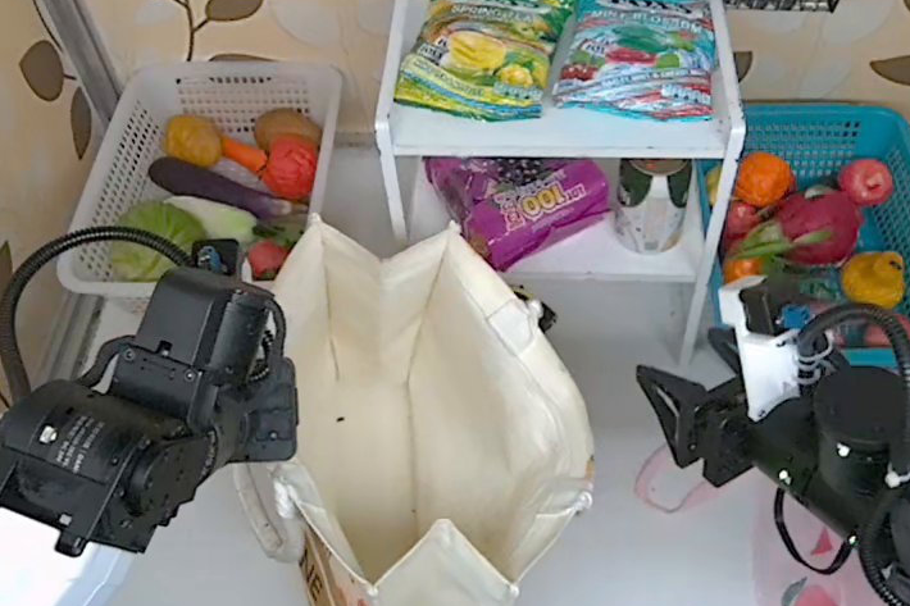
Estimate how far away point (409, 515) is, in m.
0.89
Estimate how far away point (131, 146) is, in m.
1.12
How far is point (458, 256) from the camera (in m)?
0.76
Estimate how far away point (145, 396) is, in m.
0.50
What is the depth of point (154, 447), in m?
0.45
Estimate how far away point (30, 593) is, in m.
0.41
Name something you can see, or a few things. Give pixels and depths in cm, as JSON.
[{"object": "brown potato", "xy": [190, 139], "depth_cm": 114.0}, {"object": "red tomato", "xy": [291, 168], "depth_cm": 109.1}, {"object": "orange fruit", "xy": [764, 177], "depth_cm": 104.8}, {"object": "pink dragon fruit", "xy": [822, 228], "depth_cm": 102.8}]
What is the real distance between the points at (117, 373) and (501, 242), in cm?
40.0
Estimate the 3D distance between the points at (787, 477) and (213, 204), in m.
0.74
